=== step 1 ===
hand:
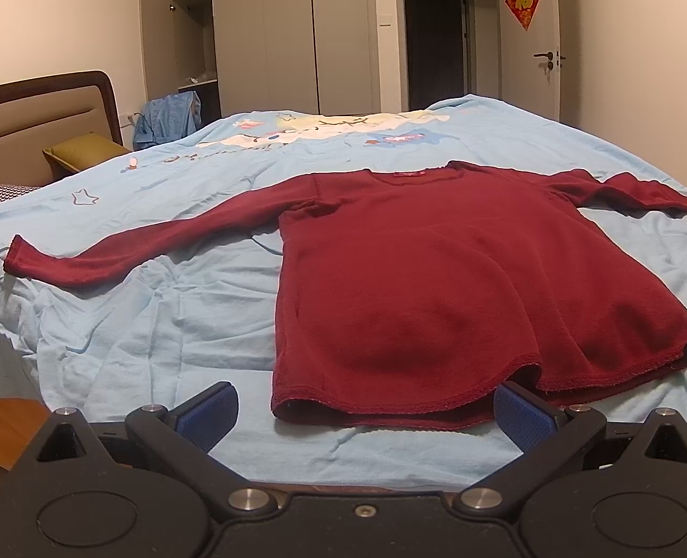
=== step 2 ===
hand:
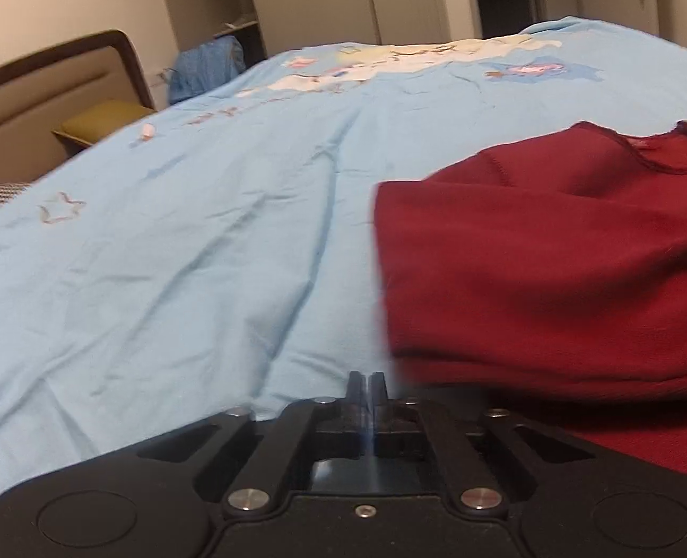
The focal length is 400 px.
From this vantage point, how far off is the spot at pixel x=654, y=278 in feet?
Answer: around 0.4ft
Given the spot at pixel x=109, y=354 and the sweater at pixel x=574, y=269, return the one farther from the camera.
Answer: the spot at pixel x=109, y=354
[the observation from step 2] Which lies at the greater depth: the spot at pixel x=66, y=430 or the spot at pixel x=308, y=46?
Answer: the spot at pixel x=308, y=46
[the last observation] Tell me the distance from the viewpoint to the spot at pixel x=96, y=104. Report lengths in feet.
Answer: around 4.5ft
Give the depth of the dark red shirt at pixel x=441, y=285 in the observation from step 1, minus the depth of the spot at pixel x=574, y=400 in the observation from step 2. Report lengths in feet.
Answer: 0.7ft
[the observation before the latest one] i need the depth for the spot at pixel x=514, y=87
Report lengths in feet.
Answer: around 8.3ft
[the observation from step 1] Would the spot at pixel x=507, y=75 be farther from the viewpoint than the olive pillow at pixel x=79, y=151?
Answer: yes
